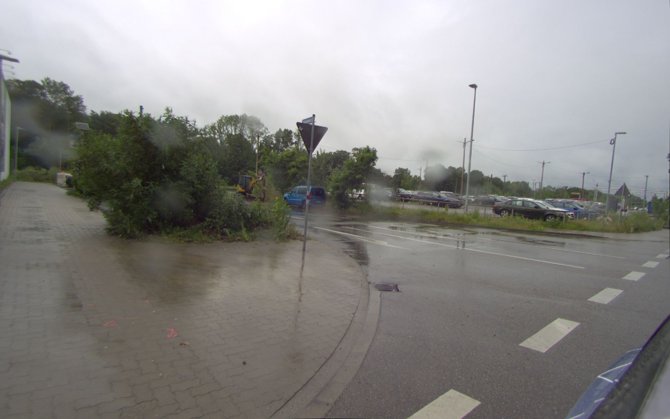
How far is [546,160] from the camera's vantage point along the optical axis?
2546 inches

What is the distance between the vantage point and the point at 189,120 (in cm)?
960

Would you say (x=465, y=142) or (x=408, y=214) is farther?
(x=465, y=142)

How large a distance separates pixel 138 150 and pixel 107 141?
0.80 meters

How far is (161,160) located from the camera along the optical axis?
8846 millimetres

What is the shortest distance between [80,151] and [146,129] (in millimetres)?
1552

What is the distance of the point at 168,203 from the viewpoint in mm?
9554

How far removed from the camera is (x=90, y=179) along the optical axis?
8466 mm

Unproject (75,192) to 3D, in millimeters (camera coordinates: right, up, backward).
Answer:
(-6221, 294, -8465)

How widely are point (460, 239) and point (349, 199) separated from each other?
1643cm

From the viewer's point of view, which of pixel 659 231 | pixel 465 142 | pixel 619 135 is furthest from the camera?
pixel 465 142

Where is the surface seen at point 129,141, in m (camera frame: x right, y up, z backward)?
(-4.84, 1.49, -8.37)

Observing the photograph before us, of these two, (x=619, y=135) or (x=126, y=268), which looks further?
(x=619, y=135)

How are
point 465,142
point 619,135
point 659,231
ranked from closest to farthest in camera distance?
point 659,231
point 619,135
point 465,142

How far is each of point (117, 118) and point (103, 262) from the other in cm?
387

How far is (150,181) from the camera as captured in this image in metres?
8.79

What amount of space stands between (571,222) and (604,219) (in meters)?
4.47

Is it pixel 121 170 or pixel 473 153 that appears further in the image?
pixel 473 153

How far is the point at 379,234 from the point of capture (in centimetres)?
1308

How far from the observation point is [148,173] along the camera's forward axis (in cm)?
919

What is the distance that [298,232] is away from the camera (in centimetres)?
1114

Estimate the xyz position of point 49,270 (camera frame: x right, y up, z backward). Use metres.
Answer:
(-4.03, -0.89, -4.97)

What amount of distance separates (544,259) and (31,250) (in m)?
11.6
